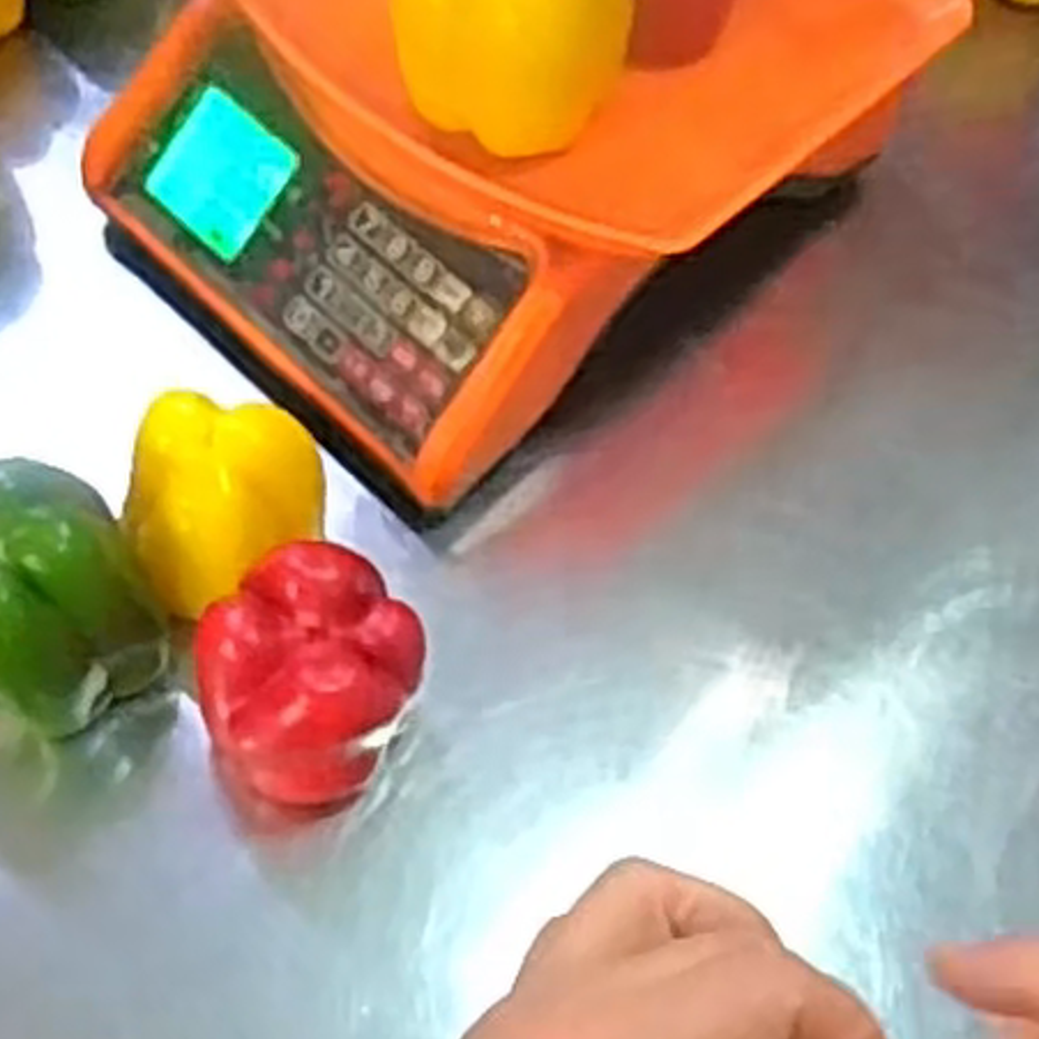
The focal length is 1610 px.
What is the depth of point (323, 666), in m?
0.57
